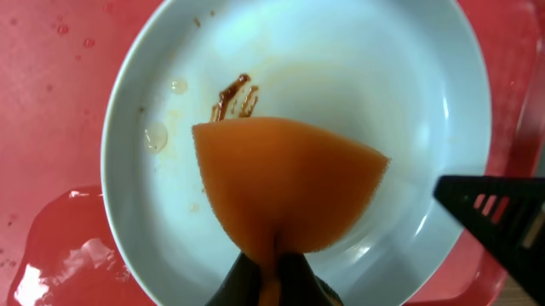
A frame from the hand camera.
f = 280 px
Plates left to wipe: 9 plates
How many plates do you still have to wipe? 9 plates
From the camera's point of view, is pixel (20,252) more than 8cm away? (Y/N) Y
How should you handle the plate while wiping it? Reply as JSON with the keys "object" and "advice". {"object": "plate", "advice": "Wipe with gentle, even pressure and keep the plate from sliding on the wet surface."}
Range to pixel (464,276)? 25.6cm
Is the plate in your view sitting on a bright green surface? No, the surface under the plate is red.
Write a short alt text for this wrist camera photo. Orange cloth or sponge held over a dirty white plate
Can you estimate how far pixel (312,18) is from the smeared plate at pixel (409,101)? 7.2cm
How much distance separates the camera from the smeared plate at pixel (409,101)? 15.8cm
